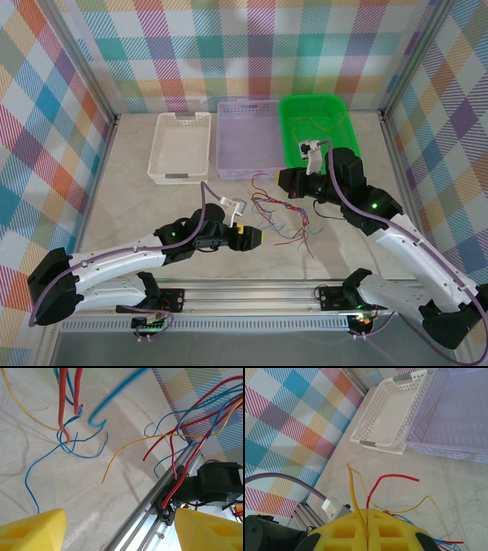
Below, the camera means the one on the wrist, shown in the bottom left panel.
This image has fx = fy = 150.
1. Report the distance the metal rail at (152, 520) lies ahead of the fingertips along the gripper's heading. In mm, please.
The approach depth from the fingertips to the metal rail at (152, 520) is about 165 millimeters.
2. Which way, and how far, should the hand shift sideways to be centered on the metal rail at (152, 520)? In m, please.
The left/right gap between the gripper fingers and the metal rail at (152, 520) measures 0.071 meters right.
